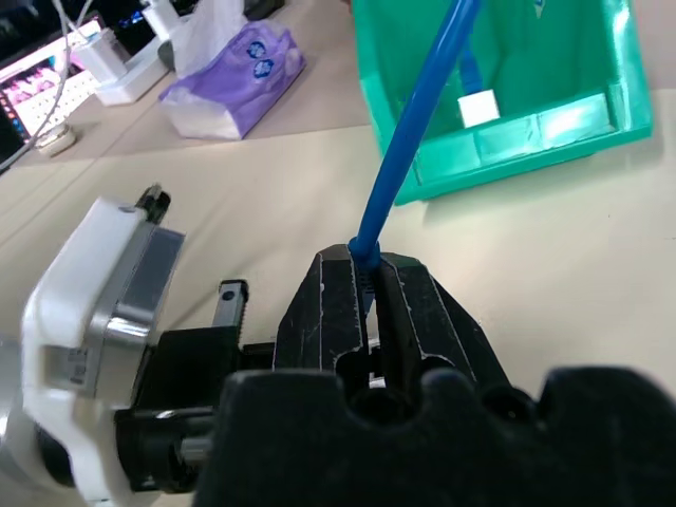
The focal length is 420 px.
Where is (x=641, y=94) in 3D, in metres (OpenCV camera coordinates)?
(0.135, -0.069, 0.181)

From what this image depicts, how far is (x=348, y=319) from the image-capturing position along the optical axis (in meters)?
0.076

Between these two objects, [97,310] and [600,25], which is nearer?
[97,310]

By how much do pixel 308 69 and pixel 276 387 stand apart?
416 mm

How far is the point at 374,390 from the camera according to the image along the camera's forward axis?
2.61 inches

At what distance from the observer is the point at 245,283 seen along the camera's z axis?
0.197 metres

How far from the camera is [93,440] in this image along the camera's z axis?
11.3 centimetres

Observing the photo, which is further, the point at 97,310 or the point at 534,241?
the point at 534,241

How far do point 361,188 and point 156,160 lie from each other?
0.239m

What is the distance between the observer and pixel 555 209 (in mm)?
210

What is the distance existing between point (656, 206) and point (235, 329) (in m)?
0.196

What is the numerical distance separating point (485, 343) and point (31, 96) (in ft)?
3.493

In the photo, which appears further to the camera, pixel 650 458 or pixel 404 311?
pixel 404 311

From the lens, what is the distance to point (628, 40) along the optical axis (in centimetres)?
17.8

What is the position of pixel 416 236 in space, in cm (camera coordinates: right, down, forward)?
(4.6, -1.0, 23.0)

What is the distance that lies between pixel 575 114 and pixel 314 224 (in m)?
0.151

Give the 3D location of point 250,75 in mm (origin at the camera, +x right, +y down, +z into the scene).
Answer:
(-74, -161, 376)

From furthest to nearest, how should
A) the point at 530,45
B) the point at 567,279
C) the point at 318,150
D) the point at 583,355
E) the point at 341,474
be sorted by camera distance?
the point at 318,150, the point at 530,45, the point at 567,279, the point at 583,355, the point at 341,474

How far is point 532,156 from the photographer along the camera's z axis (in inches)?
7.72

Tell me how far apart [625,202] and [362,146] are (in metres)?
0.166

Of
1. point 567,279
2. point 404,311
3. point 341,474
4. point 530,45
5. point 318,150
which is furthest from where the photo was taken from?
point 318,150

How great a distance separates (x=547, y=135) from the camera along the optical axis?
194mm

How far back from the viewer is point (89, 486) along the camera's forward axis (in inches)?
4.77
